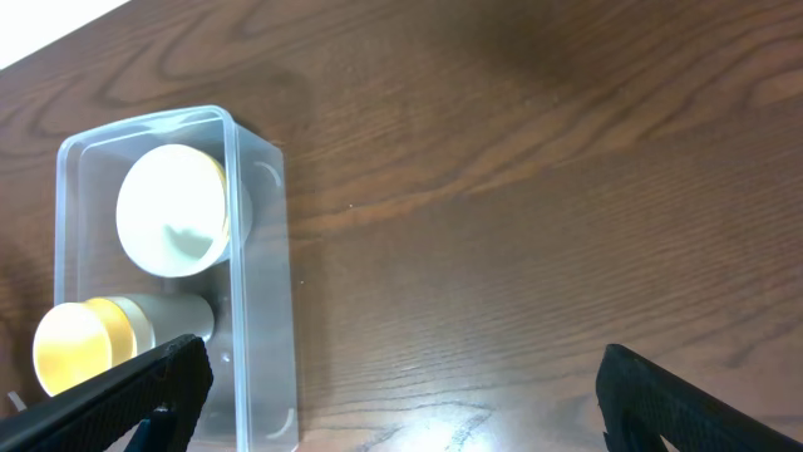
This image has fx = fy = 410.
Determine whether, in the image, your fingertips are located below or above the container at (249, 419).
above
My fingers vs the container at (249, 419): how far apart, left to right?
left 109 millimetres
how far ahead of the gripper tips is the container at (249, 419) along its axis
136 millimetres
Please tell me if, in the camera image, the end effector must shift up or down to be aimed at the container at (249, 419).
down
